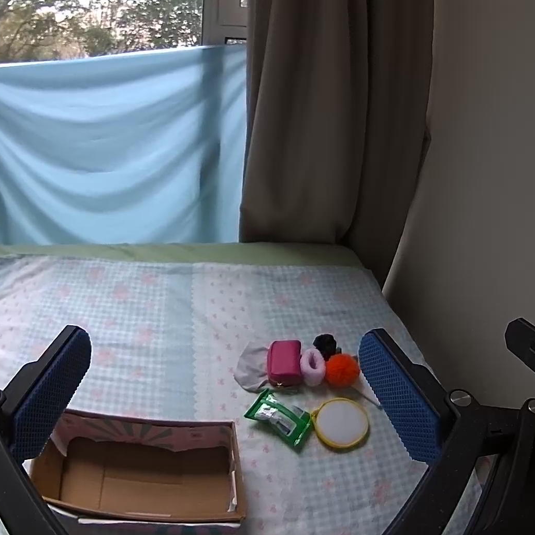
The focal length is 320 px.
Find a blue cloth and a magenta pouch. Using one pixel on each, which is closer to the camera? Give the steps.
Blue cloth: pixel (92, 150), depth ≈ 105.6 cm
Magenta pouch: pixel (285, 361), depth ≈ 61.1 cm
Compare the depths: 61.1 < 105.6
Answer: magenta pouch
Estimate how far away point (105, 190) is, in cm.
113.9
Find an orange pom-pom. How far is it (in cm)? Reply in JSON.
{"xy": [342, 370], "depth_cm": 56.8}
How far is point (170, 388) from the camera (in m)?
0.589
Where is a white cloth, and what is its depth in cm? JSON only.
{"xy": [250, 365], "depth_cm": 64.4}
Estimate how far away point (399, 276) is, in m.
1.012
